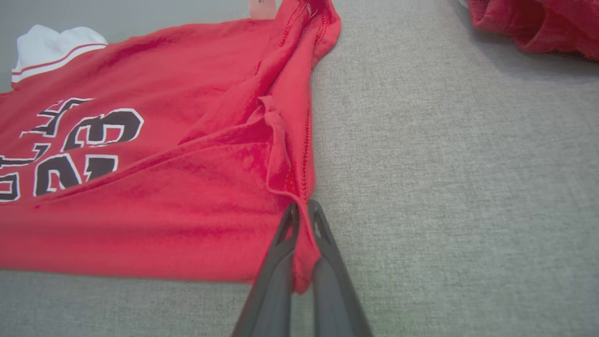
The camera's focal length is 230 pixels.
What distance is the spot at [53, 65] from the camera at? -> 24.2 centimetres.
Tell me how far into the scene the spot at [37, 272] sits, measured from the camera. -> 13.6 centimetres.
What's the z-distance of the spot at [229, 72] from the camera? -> 18.2 centimetres.
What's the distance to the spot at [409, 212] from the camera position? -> 11.2 centimetres.
